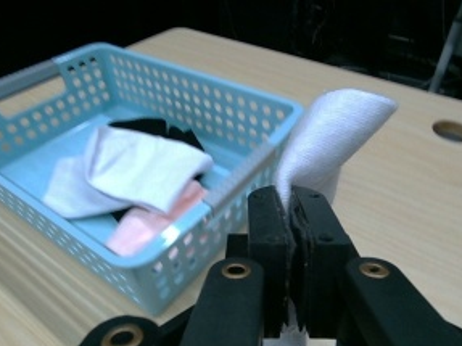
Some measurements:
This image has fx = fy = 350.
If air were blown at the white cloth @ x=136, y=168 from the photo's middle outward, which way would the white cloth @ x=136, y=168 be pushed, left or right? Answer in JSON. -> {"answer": "left"}
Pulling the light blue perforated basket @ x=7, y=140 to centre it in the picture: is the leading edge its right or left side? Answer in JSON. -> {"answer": "right"}
